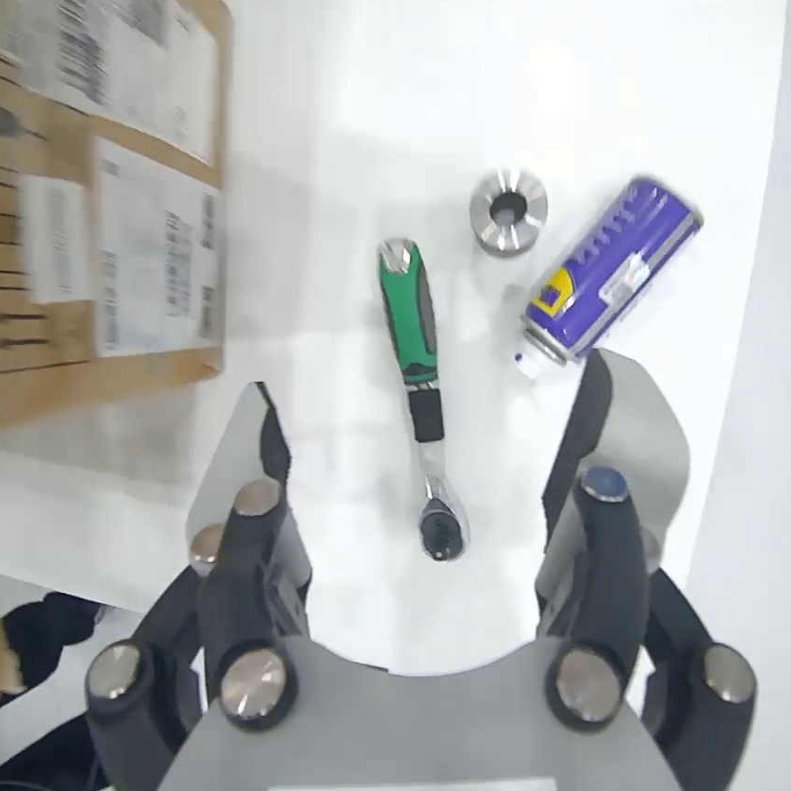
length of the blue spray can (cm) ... 12.0
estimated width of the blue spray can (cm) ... 4.1
